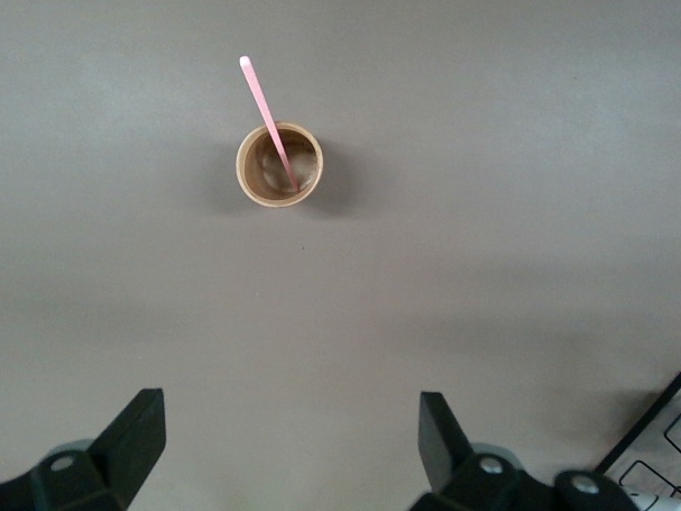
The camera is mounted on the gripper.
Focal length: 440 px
- Relative to the gripper, how far over to the left or right is the pink chopstick in cm? Roughly is fine.
- Just about 4 cm to the left.
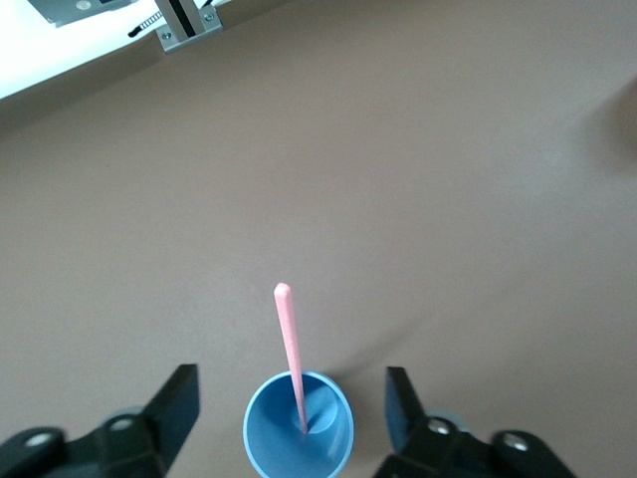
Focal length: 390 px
- Relative to the gripper, how far over to the left or right is the blue cup in cm? Roughly is fine.
- Just about 2 cm to the left.
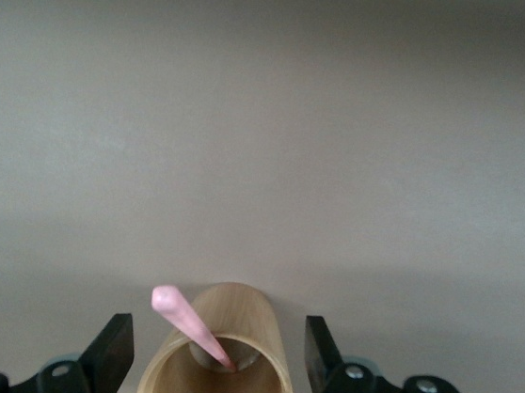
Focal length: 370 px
- Relative to the gripper, how far over to the left or right is the tan cup in cm? Roughly is fine.
- Just about 3 cm to the left.
